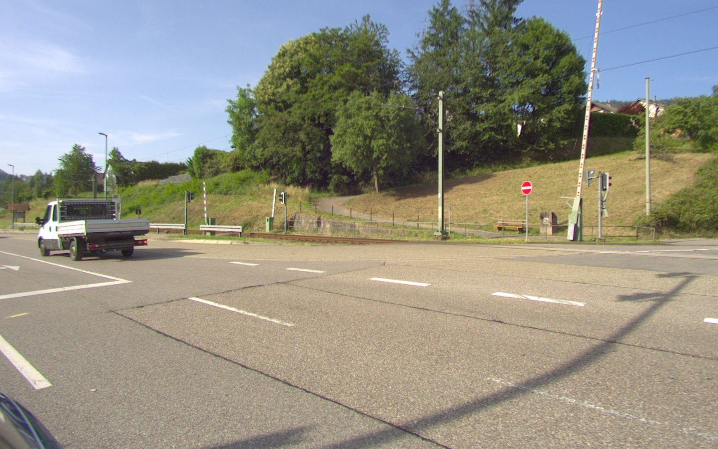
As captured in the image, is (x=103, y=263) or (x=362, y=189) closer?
(x=103, y=263)

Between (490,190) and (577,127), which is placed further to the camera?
(577,127)

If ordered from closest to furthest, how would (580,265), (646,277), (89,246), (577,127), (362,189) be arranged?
(646,277)
(580,265)
(89,246)
(362,189)
(577,127)

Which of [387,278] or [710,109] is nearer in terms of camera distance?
[387,278]

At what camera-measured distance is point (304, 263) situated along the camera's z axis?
1316 centimetres

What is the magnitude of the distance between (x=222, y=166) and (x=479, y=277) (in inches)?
2121

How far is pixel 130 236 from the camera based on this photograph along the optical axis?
49.0 feet

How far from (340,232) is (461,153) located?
17.4m

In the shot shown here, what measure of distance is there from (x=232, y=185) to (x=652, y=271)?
4696cm

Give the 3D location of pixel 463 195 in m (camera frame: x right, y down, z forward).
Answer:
(8.22, -2.28, 33.67)

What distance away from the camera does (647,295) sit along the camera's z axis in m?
7.08

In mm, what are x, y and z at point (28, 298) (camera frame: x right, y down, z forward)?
(-6308, 1360, 8334)

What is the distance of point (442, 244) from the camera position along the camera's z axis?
62.4ft

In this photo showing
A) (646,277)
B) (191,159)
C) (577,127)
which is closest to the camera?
(646,277)

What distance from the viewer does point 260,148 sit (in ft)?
146

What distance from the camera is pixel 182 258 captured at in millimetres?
15974

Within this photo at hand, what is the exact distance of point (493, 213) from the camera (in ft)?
94.5

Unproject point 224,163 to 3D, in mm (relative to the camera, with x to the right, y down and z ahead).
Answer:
(-18142, -8009, 58054)

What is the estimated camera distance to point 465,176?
42508 mm

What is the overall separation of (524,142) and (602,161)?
758 centimetres

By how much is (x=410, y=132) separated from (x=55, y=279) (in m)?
29.5

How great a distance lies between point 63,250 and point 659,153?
4480 cm

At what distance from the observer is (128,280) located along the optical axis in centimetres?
1032
